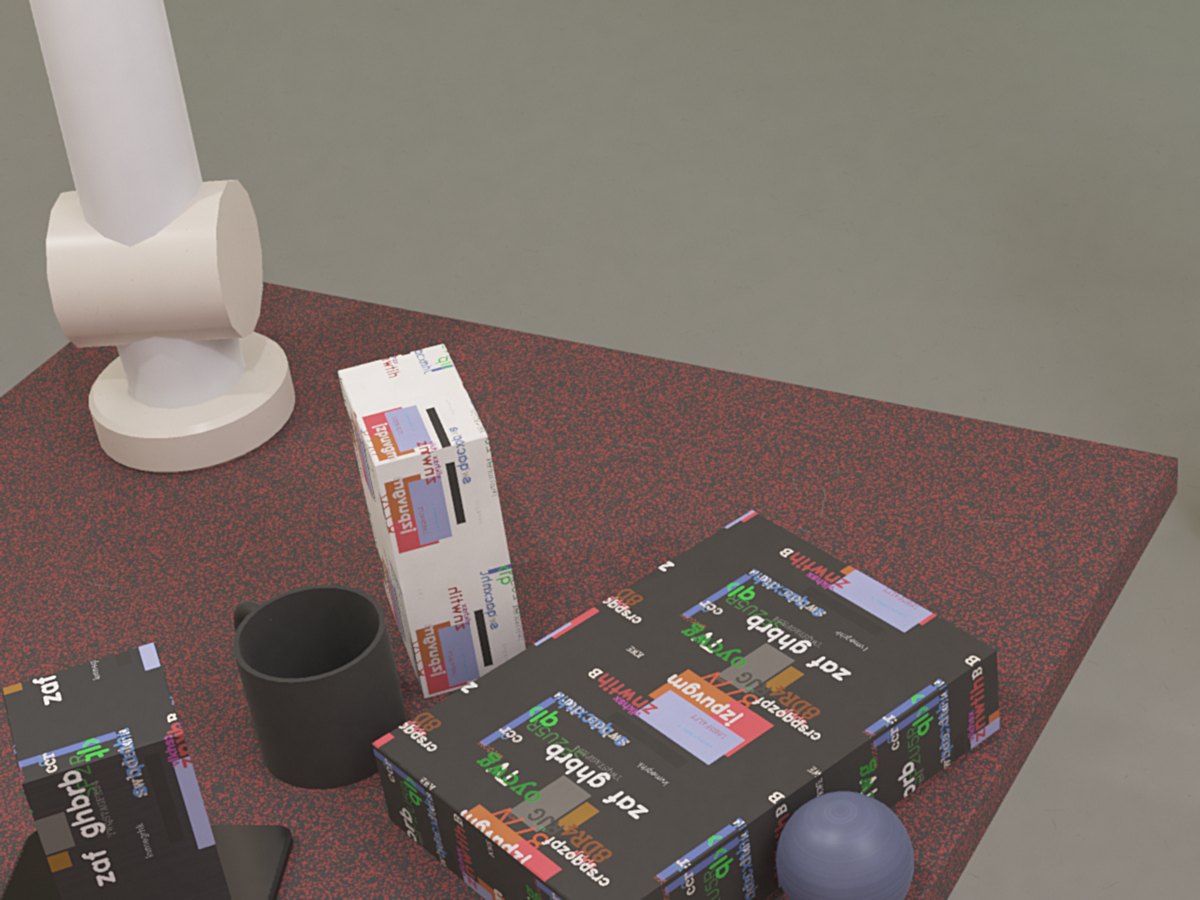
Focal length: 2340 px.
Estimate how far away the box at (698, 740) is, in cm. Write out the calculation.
True size ≈ 28.3 cm
Edge pixels: (466, 883), (918, 605)
Apparent size = √((918 - 466)² + (883 - 605)²) = 531 px
Distance from the camera = focal length · true size / apparent size = 2340 · 28.3 / 531 = 124.7 cm
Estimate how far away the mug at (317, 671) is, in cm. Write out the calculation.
True size ≈ 11.3 cm
Edge pixels: (298, 588), (345, 785)
Apparent size = √((345 - 298)² + (785 - 588)²) = 203 px
Distance from the camera = focal length · true size / apparent size = 2340 · 11.3 / 203 = 130.3 cm
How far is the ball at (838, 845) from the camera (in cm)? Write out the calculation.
True size ≈ 6.4 cm
Edge pixels: (778, 845), (911, 845)
Apparent size = 911 - 778 = 133 px
Distance from the camera = focal length · true size / apparent size = 2340 · 6.4 / 133 = 112.6 cm
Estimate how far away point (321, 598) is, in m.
1.306
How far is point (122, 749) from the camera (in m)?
1.002
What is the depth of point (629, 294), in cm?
309.2
